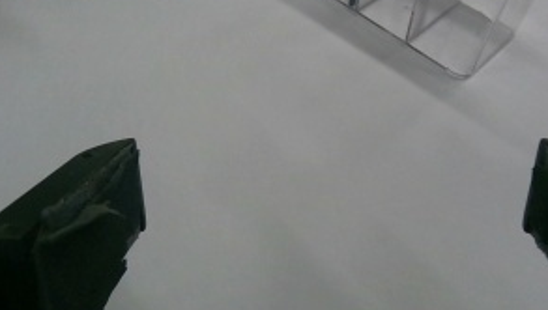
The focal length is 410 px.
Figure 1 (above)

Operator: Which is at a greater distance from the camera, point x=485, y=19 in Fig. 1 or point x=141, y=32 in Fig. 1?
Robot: That's point x=141, y=32 in Fig. 1.
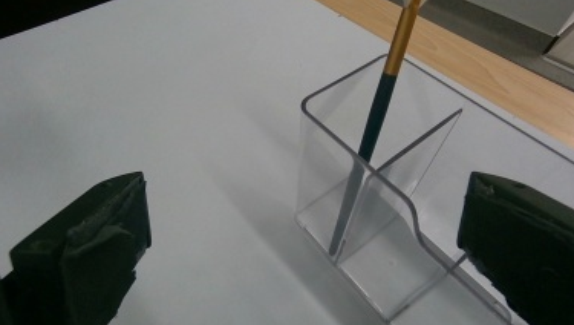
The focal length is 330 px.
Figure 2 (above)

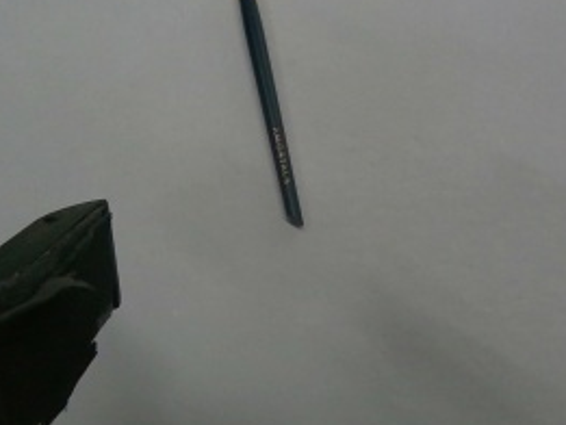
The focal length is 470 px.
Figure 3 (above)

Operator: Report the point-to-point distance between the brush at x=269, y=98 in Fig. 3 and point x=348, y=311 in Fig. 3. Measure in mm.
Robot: 87 millimetres or so.
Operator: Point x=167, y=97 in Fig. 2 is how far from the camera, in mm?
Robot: I'd say 289 millimetres.
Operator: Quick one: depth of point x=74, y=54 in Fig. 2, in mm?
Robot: It's roughly 322 millimetres from the lens.
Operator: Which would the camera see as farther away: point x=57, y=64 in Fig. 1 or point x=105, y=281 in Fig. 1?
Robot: That's point x=57, y=64 in Fig. 1.
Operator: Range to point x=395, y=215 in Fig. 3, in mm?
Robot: I'd estimate 164 millimetres.
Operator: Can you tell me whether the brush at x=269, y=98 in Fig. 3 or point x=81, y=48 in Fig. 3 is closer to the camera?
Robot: The brush at x=269, y=98 in Fig. 3, I think.
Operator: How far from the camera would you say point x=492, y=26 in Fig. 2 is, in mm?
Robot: Around 1446 millimetres.
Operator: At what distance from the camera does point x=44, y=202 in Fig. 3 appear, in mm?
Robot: About 188 millimetres from the camera.
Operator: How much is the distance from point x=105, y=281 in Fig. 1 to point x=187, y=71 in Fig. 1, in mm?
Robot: ~192 millimetres
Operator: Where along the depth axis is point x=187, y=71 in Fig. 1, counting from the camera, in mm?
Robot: 251 millimetres, roughly.
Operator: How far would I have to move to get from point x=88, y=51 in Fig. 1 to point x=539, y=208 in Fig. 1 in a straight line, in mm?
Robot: It's about 267 millimetres.
